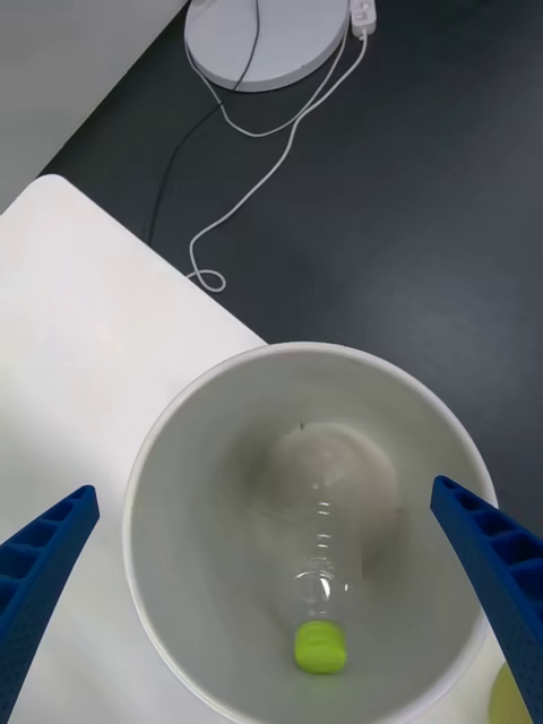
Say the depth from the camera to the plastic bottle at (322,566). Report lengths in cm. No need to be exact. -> 42 centimetres
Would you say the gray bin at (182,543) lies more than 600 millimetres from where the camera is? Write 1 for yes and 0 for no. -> 0
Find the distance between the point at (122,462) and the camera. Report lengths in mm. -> 520 millimetres
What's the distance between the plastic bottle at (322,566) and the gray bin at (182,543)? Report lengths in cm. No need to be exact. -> 17 centimetres
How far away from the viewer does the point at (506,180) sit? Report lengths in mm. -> 1292 millimetres
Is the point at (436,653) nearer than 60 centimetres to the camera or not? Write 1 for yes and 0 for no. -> 1
